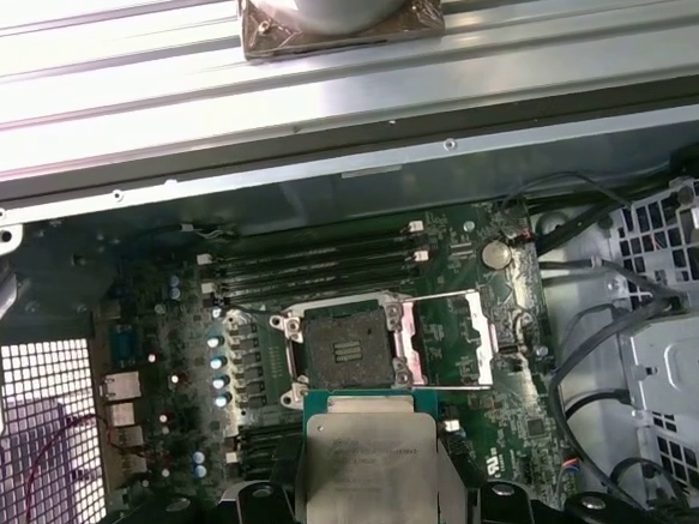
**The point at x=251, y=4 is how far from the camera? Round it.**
Approx. 0.37 m.

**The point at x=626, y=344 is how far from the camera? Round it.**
Approx. 0.26 m.

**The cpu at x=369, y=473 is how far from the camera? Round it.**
Approx. 0.15 m.

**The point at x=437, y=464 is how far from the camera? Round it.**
Approx. 0.15 m.

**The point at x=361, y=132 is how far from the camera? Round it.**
Approx. 0.20 m.

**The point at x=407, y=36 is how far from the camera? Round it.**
Approx. 0.37 m.

